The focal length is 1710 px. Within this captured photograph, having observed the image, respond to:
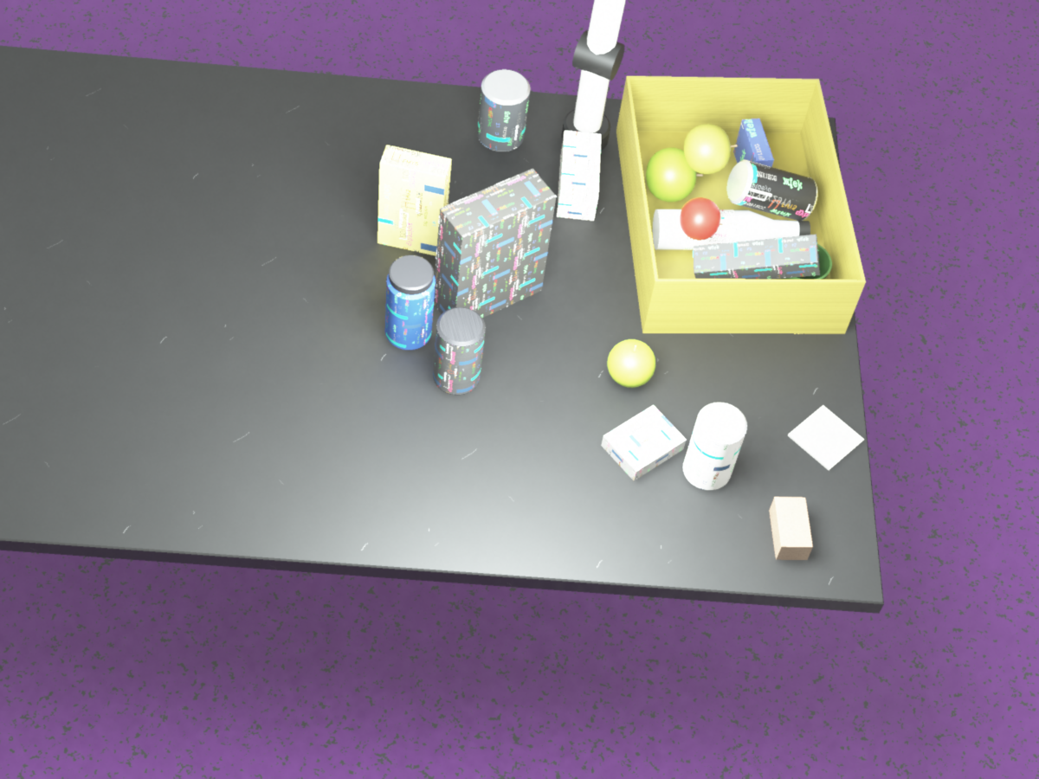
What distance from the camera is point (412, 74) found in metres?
3.664

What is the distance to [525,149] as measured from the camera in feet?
8.735

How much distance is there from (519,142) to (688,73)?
3.901ft

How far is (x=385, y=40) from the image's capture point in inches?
146.31

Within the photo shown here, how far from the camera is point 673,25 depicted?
382.1 cm

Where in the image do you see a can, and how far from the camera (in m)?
(503, 110), 2.576 m

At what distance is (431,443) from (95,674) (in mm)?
843

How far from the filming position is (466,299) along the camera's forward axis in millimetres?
2399

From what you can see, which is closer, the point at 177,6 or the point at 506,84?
the point at 506,84

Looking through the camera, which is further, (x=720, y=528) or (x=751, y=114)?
(x=751, y=114)

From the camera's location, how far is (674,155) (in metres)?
2.565

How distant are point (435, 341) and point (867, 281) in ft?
4.281

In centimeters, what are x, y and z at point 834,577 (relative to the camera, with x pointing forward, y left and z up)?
(226.4, -41.7, -24.9)

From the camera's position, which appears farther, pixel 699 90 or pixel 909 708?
pixel 909 708

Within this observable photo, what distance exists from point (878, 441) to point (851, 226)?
84.0 cm

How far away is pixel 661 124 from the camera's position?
2689mm

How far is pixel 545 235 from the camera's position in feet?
7.853

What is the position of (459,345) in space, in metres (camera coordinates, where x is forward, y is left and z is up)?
(2.284, 0.080, 0.058)
